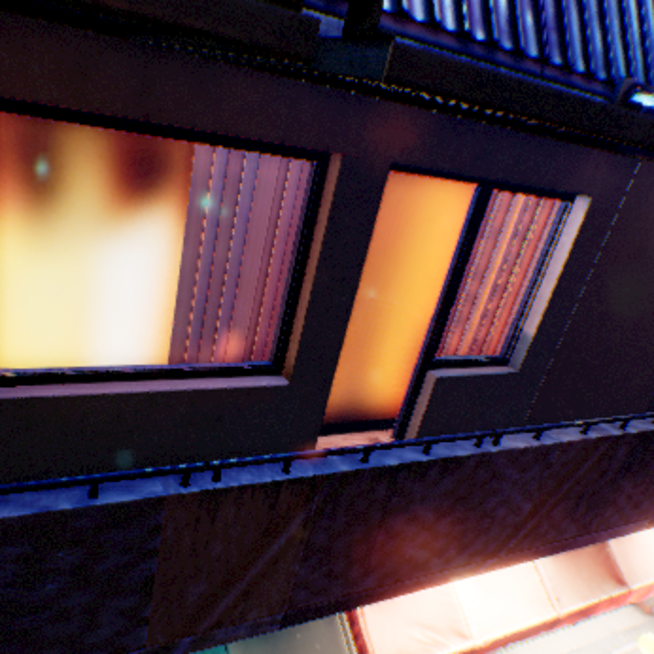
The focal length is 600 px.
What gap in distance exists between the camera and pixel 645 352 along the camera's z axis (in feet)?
23.3

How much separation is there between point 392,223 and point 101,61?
2.61 metres

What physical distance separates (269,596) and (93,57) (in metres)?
3.05

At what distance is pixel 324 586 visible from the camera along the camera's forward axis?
3640 mm

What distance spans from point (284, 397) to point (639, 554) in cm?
598

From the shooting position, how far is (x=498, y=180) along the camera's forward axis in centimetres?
490

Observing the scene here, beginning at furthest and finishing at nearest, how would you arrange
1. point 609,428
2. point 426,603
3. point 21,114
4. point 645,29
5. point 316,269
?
point 426,603, point 609,428, point 316,269, point 645,29, point 21,114

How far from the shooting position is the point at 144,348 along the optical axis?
4334 millimetres

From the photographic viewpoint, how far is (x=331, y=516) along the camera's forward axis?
3396 millimetres

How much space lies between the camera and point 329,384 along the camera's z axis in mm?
4822

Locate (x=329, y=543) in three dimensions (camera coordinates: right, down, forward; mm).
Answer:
(11, 1304, 3488)

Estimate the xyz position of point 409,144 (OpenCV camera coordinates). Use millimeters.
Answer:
(521, -1177, 4332)

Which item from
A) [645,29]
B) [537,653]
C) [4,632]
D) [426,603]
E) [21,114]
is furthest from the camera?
[537,653]

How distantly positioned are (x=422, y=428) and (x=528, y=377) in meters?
1.28

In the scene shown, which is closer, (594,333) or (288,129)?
(288,129)

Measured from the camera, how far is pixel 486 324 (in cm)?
622

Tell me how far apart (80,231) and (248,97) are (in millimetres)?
1311

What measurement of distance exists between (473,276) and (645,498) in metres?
2.49

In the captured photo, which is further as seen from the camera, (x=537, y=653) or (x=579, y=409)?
(x=537, y=653)

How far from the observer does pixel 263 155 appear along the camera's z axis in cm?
417

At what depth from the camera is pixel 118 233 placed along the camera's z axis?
12.9 ft

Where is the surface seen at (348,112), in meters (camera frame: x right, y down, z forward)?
(0.11, -1.29, 3.99)

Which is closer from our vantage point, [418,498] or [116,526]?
[116,526]
